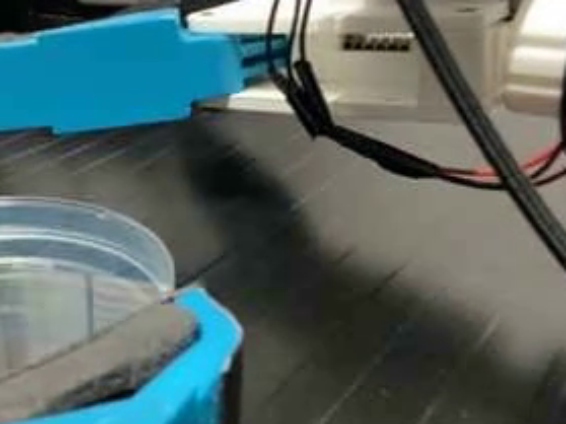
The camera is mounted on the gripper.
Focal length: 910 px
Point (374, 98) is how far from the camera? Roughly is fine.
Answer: ~26 centimeters
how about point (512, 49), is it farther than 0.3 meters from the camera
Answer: no
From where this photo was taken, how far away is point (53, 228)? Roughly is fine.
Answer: ~27 centimeters
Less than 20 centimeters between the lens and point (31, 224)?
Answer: no
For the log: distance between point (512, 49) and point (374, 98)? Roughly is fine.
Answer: ~4 centimeters
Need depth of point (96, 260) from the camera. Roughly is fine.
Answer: ~26 centimeters
